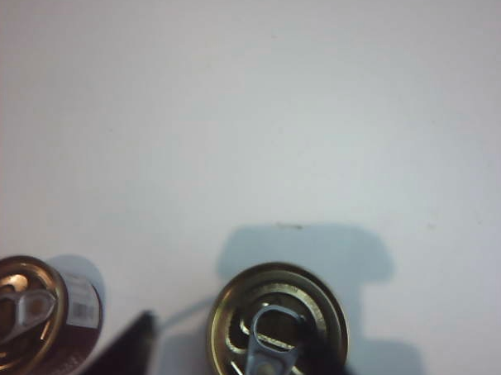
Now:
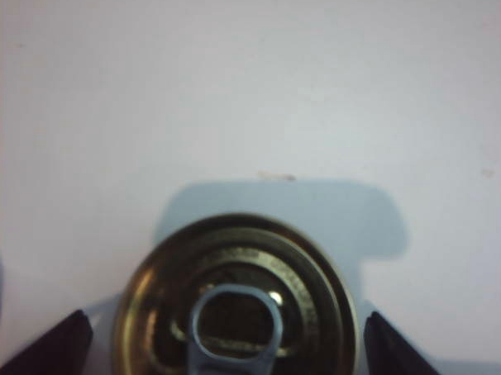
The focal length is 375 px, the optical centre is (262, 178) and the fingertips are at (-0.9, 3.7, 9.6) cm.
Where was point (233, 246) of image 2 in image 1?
[283, 283]
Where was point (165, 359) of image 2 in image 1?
[235, 343]
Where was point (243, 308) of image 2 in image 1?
[284, 320]
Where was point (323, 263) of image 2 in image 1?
[333, 300]
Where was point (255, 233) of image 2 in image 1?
[296, 277]
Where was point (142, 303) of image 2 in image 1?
[225, 306]
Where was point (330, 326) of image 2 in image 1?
[334, 337]
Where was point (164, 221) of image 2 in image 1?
[224, 255]
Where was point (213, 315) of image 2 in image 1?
[265, 322]
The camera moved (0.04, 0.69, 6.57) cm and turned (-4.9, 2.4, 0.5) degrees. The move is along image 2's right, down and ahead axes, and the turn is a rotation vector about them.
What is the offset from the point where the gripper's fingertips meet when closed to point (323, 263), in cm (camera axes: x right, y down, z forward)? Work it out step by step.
Same point in image 1: (333, 300)
Lens distortion: small
Corrected for the turn = (333, 300) rotated by (4.9, -2.4, -0.5) degrees = (316, 264)
Disparity in x = 316 - 323 = -7 px, too small to triangulate
Depth ≈ 8.7 cm
Right of the camera = (x - centre x) × depth / focal length = (323 - 262) × 8.7 / 375 = 1.4 cm
Down from the camera = (y - centre y) × depth / focal length = (263 - 178) × 8.7 / 375 = 2.0 cm
From the fingertips = (right, down, depth) - fingertips = (1.4, 2.0, 8.7) - (-0.9, 3.7, 9.6) = (2.3, -1.7, -0.9) cm
Between the fingers? no
